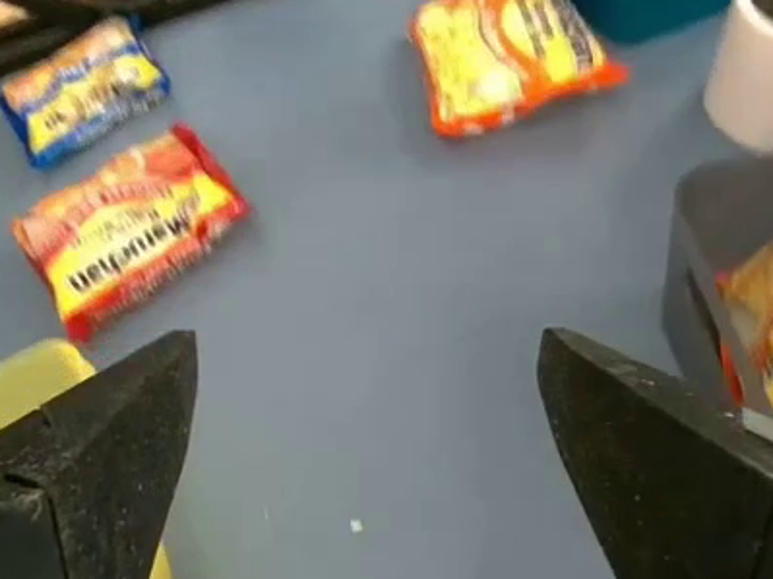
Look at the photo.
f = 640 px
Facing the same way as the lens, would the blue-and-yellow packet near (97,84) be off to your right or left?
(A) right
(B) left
B
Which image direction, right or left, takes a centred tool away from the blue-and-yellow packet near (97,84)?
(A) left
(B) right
B
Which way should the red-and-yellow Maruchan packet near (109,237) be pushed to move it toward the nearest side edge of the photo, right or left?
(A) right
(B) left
B
